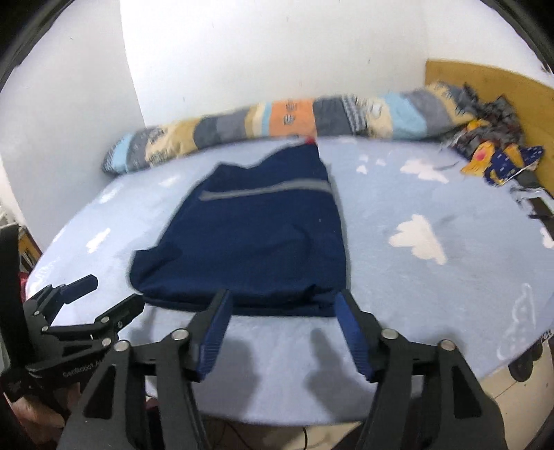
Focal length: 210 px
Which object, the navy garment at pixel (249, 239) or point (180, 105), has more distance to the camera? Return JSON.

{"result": "point (180, 105)"}

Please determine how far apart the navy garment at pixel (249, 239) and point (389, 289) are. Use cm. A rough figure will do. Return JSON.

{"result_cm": 19}

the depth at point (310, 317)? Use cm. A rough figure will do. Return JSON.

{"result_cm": 22}

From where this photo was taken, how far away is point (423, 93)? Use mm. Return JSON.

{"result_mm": 570}

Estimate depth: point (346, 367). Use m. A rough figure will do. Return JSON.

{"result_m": 0.17}

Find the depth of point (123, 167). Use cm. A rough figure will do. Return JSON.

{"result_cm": 80}

